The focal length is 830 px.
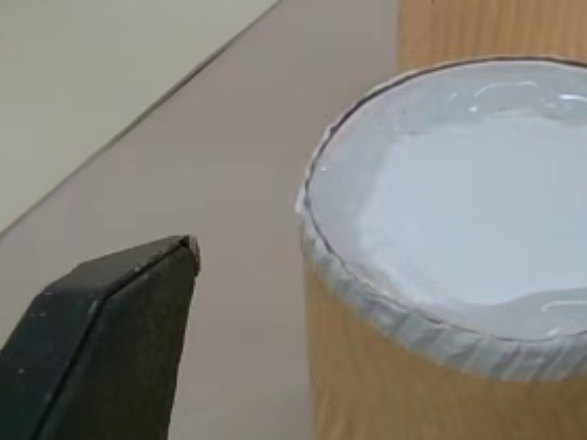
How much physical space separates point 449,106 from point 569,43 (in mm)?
87

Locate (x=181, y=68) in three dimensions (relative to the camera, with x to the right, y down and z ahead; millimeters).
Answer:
(-38, -53, 295)

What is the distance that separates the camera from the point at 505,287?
3.40 inches

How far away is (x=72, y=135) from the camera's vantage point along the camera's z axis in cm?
27.5

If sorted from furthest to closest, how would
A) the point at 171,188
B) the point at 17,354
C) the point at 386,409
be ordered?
1. the point at 171,188
2. the point at 386,409
3. the point at 17,354

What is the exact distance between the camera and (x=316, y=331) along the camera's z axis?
0.348 feet

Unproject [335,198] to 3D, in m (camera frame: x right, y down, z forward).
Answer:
(0.005, -0.003, 0.101)

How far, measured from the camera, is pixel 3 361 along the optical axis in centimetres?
7.3

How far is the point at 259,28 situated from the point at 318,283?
0.224 metres

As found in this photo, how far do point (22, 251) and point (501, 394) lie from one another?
178 millimetres

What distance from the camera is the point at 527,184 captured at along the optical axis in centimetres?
9.8

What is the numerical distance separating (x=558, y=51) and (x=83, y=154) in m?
0.150

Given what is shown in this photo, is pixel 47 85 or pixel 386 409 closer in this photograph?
pixel 386 409

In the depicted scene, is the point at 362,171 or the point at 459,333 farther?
the point at 362,171

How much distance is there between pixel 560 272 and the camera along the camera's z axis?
0.283 ft

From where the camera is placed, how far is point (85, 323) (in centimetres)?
7.6

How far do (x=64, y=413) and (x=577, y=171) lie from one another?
64mm

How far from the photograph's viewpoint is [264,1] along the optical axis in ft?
1.062

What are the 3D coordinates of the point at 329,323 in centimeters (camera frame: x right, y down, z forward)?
(0.4, 1.2, 10.0)

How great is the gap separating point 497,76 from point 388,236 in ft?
0.112

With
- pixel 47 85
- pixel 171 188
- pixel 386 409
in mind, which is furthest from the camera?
pixel 47 85

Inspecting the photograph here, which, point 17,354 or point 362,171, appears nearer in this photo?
point 17,354

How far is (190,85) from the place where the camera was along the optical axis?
286 millimetres
